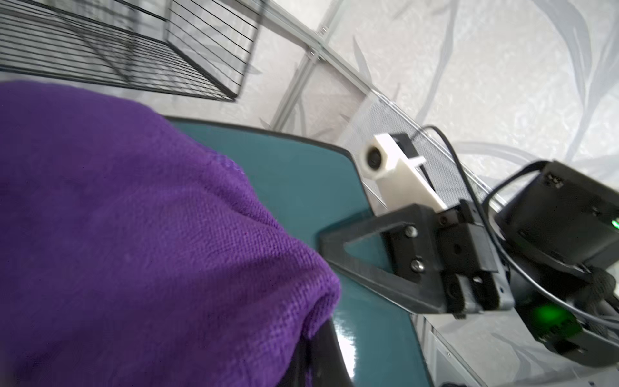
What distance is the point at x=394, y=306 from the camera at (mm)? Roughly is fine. 142
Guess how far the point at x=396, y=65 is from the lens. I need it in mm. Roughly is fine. 586
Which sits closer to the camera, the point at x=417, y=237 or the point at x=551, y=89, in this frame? point at x=417, y=237
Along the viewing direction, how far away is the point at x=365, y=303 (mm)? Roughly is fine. 133
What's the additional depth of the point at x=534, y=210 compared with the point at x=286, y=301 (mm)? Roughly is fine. 96
